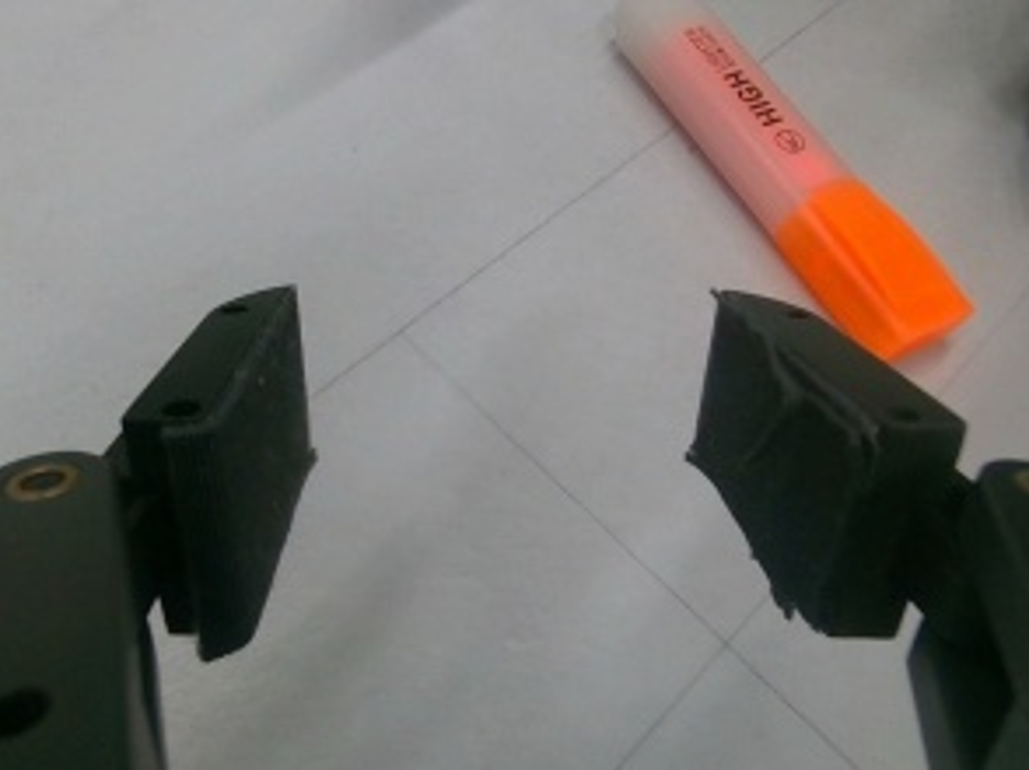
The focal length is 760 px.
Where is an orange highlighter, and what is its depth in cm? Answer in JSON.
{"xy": [869, 271], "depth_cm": 16.6}
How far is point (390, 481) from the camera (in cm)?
15.3
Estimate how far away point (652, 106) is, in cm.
20.4
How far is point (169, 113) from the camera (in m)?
0.196
